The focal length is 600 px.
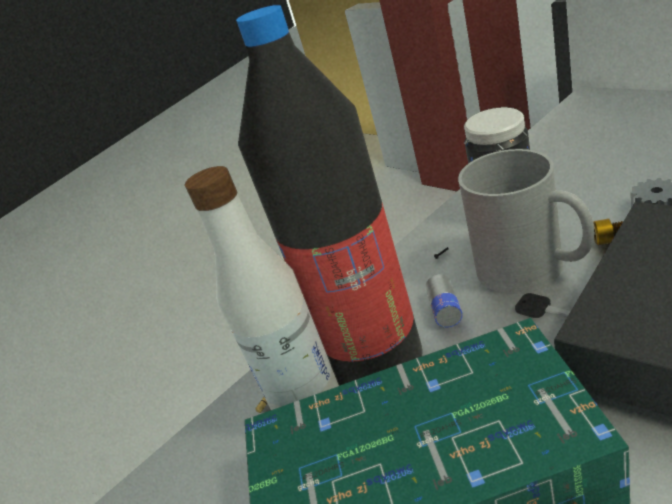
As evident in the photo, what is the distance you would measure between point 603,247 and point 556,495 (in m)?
0.307

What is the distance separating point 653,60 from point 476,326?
52.7 centimetres

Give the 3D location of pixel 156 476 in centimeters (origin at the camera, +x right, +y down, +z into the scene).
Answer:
(-15.0, 18.8, 51.3)

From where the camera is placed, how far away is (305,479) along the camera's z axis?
393 mm

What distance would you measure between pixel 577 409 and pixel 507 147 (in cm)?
31.5

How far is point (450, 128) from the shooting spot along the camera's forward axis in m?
2.212

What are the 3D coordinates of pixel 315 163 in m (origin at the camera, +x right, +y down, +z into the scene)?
(-0.014, -0.059, 0.402)

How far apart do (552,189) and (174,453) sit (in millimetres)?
403

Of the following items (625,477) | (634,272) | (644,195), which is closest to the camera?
(625,477)

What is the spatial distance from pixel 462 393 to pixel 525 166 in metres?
0.260

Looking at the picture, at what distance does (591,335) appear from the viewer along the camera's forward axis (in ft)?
1.431

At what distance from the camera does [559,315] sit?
1.740 feet

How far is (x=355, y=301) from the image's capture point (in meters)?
0.464

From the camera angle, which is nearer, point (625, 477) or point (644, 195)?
point (625, 477)

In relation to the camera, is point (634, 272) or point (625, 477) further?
point (634, 272)

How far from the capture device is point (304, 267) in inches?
17.87

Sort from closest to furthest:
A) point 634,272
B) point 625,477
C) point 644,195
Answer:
point 625,477 → point 634,272 → point 644,195

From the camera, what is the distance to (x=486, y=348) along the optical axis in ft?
1.449

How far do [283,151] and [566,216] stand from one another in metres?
0.382

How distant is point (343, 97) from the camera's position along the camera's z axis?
1.374 feet

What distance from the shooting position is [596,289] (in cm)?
47.4

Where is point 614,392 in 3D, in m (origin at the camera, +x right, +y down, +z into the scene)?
(0.206, 0.104, 0.437)
